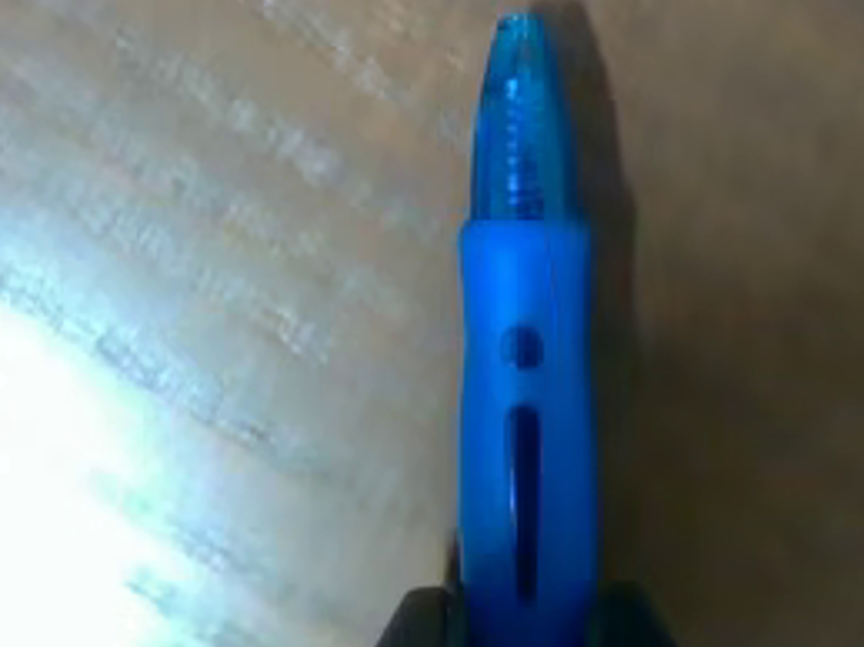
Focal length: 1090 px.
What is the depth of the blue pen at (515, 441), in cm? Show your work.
Real size: about 1.1 cm
Edge pixels: (462, 441), (592, 441)
Size in the image = 592 - 462 = 130 px
Depth = focal length * real size / size in the image = 1090 * 1.1 / 130 = 9.2 cm
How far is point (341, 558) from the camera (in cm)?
10.0
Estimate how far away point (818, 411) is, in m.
0.099
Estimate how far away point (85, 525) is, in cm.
9.9
